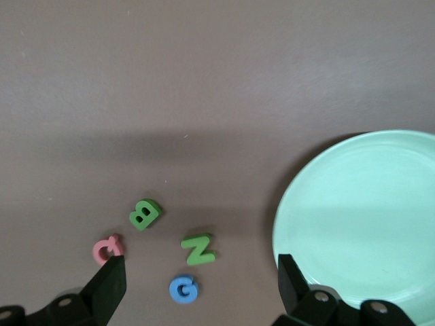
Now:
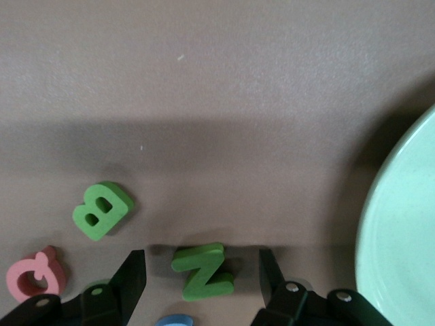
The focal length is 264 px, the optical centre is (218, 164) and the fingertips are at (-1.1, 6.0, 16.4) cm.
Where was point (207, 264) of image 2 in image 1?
[200, 244]
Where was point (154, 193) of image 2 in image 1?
[172, 205]
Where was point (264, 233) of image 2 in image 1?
[231, 227]
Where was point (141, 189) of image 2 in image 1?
[165, 203]
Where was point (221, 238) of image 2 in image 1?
[208, 230]
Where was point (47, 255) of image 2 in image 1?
[114, 238]
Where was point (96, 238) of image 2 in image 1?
[141, 229]
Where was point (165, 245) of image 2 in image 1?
[178, 233]
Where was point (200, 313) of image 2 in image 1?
[197, 273]
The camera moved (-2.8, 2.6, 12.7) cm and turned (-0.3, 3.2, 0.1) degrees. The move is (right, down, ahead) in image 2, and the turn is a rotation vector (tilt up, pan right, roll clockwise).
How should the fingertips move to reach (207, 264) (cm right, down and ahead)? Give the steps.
Match in image 1: (200, 244)
Lens distortion: small
With the camera's turn undone = (200, 244) rotated by (0.3, -3.2, -0.1) degrees = (185, 243)
Parallax in x = 185 - 207 = -22 px
Pixels from centre = 185 - 218 = -33 px
Depth = (focal length * move right - pixels from centre * move ahead) / parallax = (264 * (-2.8) - (-33) * 12.7) / (-22) = (-739.2 - (-419.1)) / (-22) = -320.1 / (-22) = 14.6 cm
Right of the camera = (x - centre x) * depth / focal length = (207 - 218) * 14.6 / 264 = -0.6 cm
Down from the camera = (y - centre y) * depth / focal length = (264 - 164) * 14.6 / 264 = 5.5 cm
Offset = (right, down, depth) - fingertips = (-0.6, 5.5, 14.6) - (-1.1, 6.0, 16.4) = (0.5, -0.5, -1.8) cm
Is that point where the fingertips would close? yes
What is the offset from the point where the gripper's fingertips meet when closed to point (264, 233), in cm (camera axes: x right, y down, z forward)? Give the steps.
Match in image 1: (231, 227)
Lens distortion: small
With the camera's turn undone = (231, 227) rotated by (0.3, -3.2, -0.1) degrees = (216, 225)
Parallax in x = 216 - 264 = -48 px
Pixels from centre = 216 - 218 = -2 px
Depth = (focal length * move right - pixels from centre * move ahead) / parallax = (264 * (-2.8) - (-2) * 12.7) / (-48) = (-739.2 - (-25.4)) / (-48) = -713.8 / (-48) = 14.9 cm
Right of the camera = (x - centre x) * depth / focal length = (264 - 218) * 14.9 / 264 = 2.6 cm
Down from the camera = (y - centre y) * depth / focal length = (233 - 164) * 14.9 / 264 = 3.9 cm
Offset = (right, down, depth) - fingertips = (2.6, 3.9, 14.9) - (-1.1, 6.0, 16.4) = (3.7, -2.1, -1.5) cm
Is that point where the fingertips would close? no
